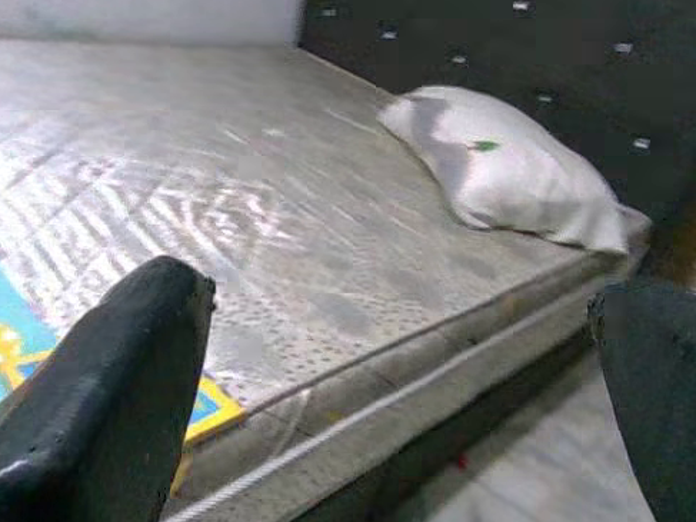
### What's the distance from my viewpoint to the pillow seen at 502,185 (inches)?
approx. 40 in

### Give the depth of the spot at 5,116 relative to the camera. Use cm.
approx. 103 cm

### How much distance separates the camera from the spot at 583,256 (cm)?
approx. 106 cm

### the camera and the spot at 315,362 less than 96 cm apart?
yes

